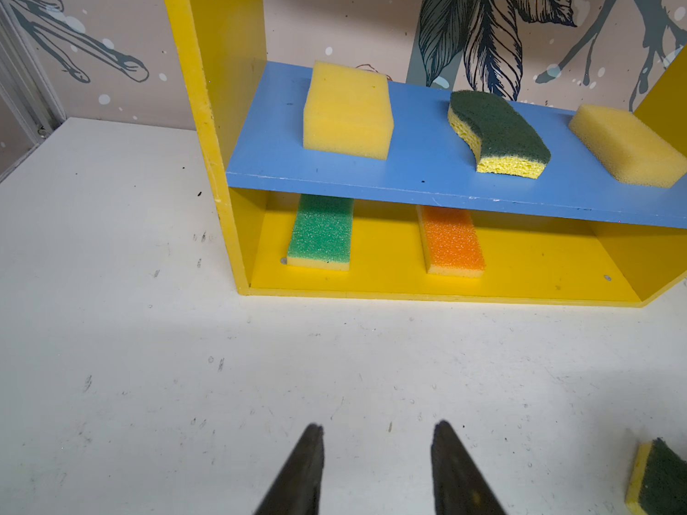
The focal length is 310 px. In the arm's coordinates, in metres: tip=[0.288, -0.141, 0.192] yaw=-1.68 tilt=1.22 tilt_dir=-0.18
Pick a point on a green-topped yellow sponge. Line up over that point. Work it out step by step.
Green-topped yellow sponge: at (508, 146)
Going straight down, the gripper lands at: (328, 511)
Error right in the image ~ 0.120 m
Error up in the image ~ 0.215 m
Image right, in the arm's axes = (cos(yaw), sin(yaw)) = (cos(-1.68), sin(-1.68)) = (-0.109, -0.994)
Image up, in the arm's axes = (-sin(yaw), cos(yaw)) = (0.994, -0.109)
Move = error right * image right + error up * image up = 0.120 * (-0.109, -0.994) + 0.215 * (0.994, -0.109) = (0.201, -0.143) m
New position = tip + move = (0.288, -0.141) + (0.201, -0.143) = (0.489, -0.284) m
Distance to move = sqrt(0.201**2 + (-0.143)**2) = 0.247 m
Lined up before the move (within 0.02 m)? 0.247 >= 0.02, so no
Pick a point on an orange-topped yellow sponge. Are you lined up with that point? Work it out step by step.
Orange-topped yellow sponge: at (449, 242)
Going straight down, the gripper lands at: (328, 511)
Error right in the image ~ 0.124 m
Error up in the image ~ 0.244 m
Image right, in the arm's axes = (cos(yaw), sin(yaw)) = (cos(-1.68), sin(-1.68)) = (-0.109, -0.994)
Image up, in the arm's axes = (-sin(yaw), cos(yaw)) = (0.994, -0.109)
Move = error right * image right + error up * image up = 0.124 * (-0.109, -0.994) + 0.244 * (0.994, -0.109) = (0.229, -0.150) m
New position = tip + move = (0.288, -0.141) + (0.229, -0.150) = (0.517, -0.291) m
Distance to move = sqrt(0.229**2 + (-0.150)**2) = 0.274 m
Lined up (within 0.02 m)? 0.274 >= 0.02, so no
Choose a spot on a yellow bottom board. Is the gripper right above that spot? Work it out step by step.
Yellow bottom board: at (548, 261)
Going straight down, the gripper lands at: (328, 511)
Error right in the image ~ 0.273 m
Error up in the image ~ 0.252 m
Image right, in the arm's axes = (cos(yaw), sin(yaw)) = (cos(-1.68), sin(-1.68)) = (-0.109, -0.994)
Image up, in the arm's axes = (-sin(yaw), cos(yaw)) = (0.994, -0.109)
Move = error right * image right + error up * image up = 0.273 * (-0.109, -0.994) + 0.252 * (0.994, -0.109) = (0.221, -0.299) m
New position = tip + move = (0.288, -0.141) + (0.221, -0.299) = (0.509, -0.440) m
Distance to move = sqrt(0.221**2 + (-0.299)**2) = 0.372 m
Lined up (within 0.02 m)? 0.372 >= 0.02, so no
